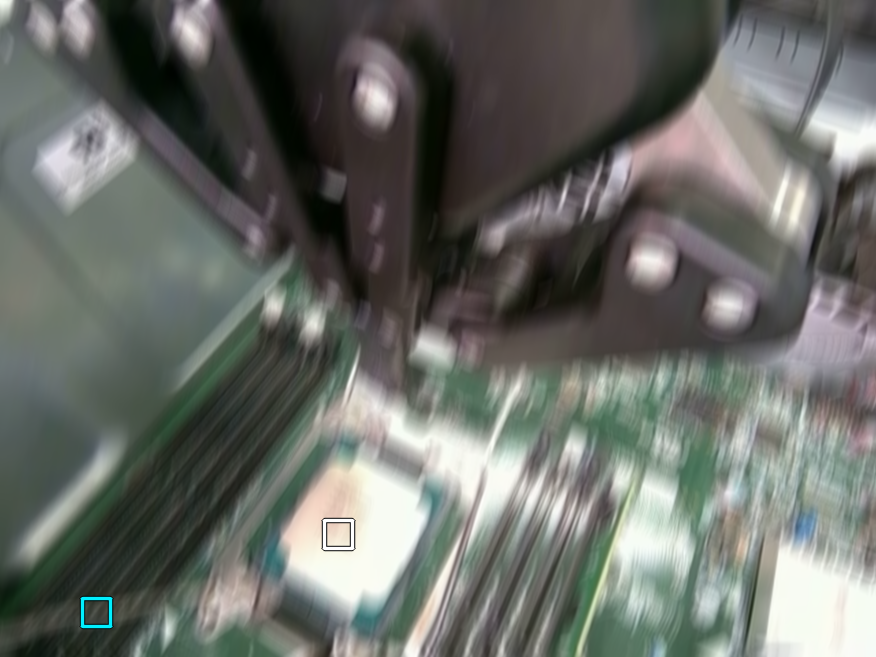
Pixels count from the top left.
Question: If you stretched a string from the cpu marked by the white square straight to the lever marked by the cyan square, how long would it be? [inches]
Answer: 3.1 inches

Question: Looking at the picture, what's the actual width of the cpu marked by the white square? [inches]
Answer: 1.7 inches

